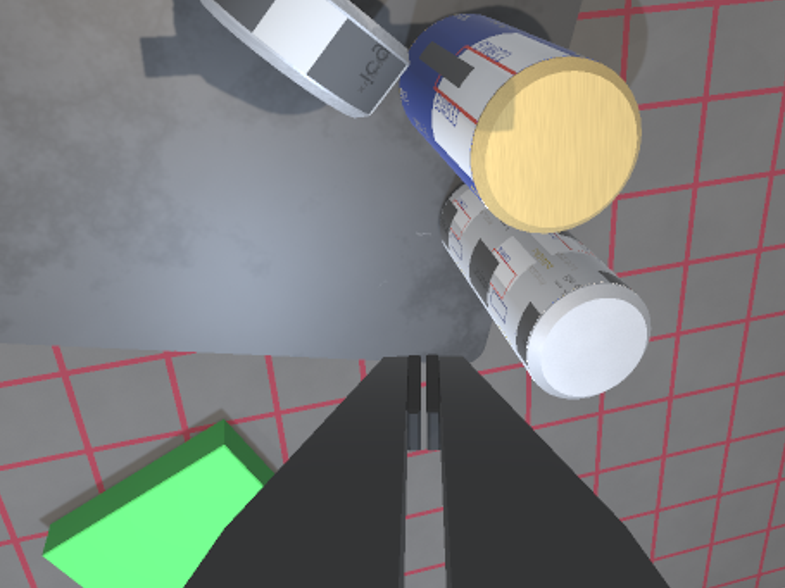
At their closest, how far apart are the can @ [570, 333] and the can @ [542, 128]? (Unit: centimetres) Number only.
1.9
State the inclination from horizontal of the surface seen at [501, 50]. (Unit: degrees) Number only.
90
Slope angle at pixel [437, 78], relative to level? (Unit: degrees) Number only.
90
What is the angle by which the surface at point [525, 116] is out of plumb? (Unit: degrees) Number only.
90
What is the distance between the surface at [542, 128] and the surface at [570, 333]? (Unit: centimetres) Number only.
8.0
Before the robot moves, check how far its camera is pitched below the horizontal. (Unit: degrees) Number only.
59
